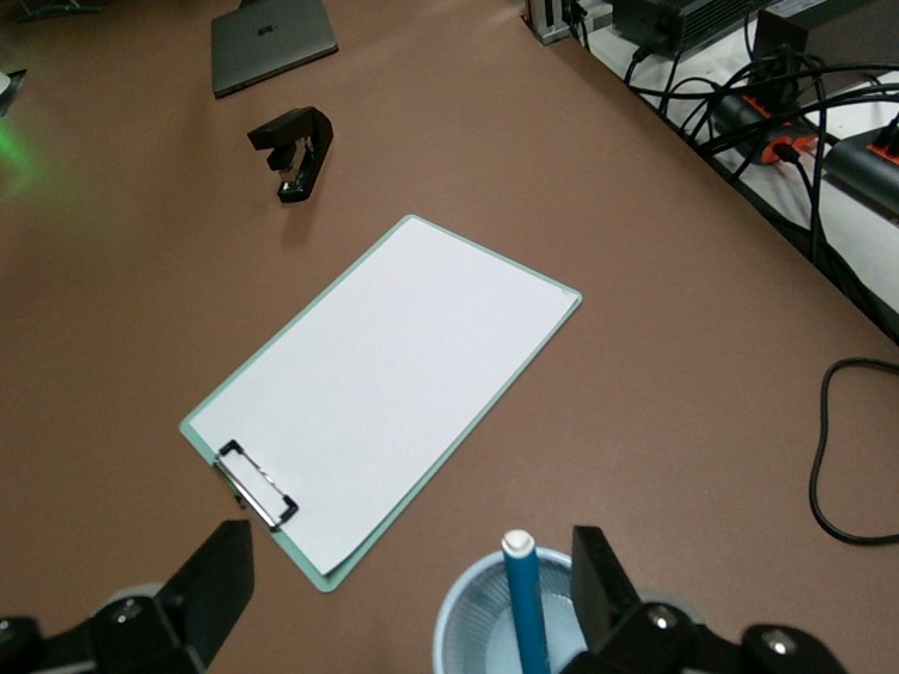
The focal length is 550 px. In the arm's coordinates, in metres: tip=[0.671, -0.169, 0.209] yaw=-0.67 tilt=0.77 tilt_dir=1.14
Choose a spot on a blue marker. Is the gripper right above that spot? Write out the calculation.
Blue marker: at (527, 607)
Going straight down, the gripper lands at: (508, 627)
Error right in the image ≈ 0.018 m
Error up in the image ≈ -0.001 m
Image right, in the arm's axes = (cos(yaw), sin(yaw)) = (cos(-0.67), sin(-0.67)) = (0.784, -0.621)
Image up, in the arm's axes = (-sin(yaw), cos(yaw)) = (0.621, 0.784)
Move = error right × image right + error up × image up = 0.018 × (0.784, -0.621) + (-0.001) × (0.621, 0.784) = (0.013, -0.012) m
New position = tip + move = (0.671, -0.169) + (0.013, -0.012) = (0.684, -0.181) m
Distance to move = √(0.013² + (-0.012)²) = 0.018 m
Lined up (within 0.02 m)? 0.018 < 0.02, so yes
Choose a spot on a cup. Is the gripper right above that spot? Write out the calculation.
Cup: at (471, 625)
Going straight down, the gripper lands at: (508, 627)
Error right in the image ≈ -0.015 m
Error up in the image ≈ -0.003 m
Image right, in the arm's axes = (cos(yaw), sin(yaw)) = (cos(-0.67), sin(-0.67)) = (0.784, -0.621)
Image up, in the arm's axes = (-sin(yaw), cos(yaw)) = (0.621, 0.784)
Move = error right × image right + error up × image up = -0.015 × (0.784, -0.621) + (-0.003) × (0.621, 0.784) = (-0.014, 0.007) m
New position = tip + move = (0.671, -0.169) + (-0.014, 0.007) = (0.657, -0.162) m
Distance to move = √((-0.014)² + 0.007²) = 0.016 m
Lined up (within 0.02 m)? 0.016 < 0.02, so yes
